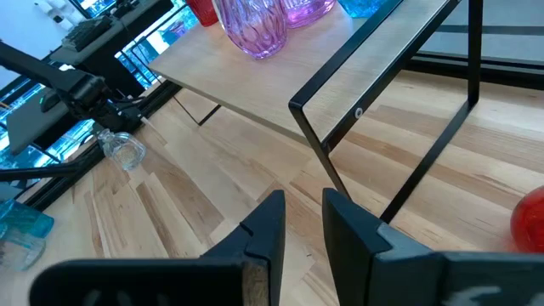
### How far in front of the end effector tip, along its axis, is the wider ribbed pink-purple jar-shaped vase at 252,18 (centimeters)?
around 17.0cm

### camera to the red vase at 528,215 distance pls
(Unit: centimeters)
around 19.6cm

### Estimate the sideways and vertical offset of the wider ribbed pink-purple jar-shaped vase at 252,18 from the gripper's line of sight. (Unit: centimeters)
left 3.3cm, up 8.2cm

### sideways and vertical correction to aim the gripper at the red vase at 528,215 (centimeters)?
right 16.9cm, down 5.5cm

